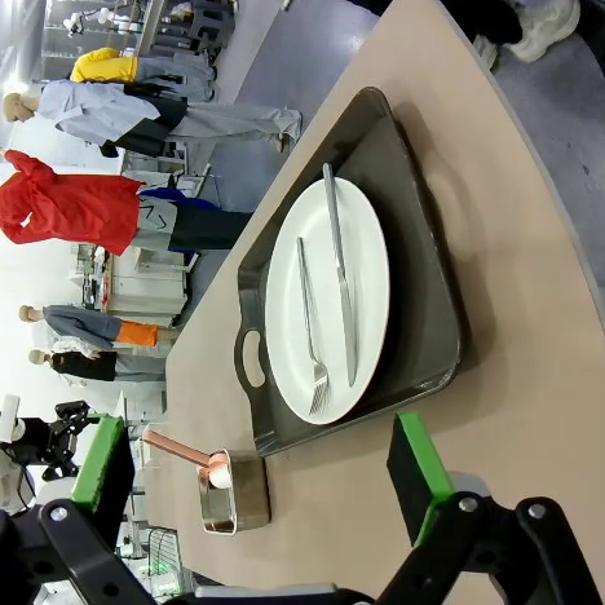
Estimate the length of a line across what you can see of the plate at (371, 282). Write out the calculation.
Real size ≈ 25.8 cm
Edges: (313, 424), (341, 179)
Apparent size = √((341 - 313)² + (424 - 179)²) = 247 px
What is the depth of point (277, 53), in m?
2.924
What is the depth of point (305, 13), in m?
2.562
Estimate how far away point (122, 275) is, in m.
4.411
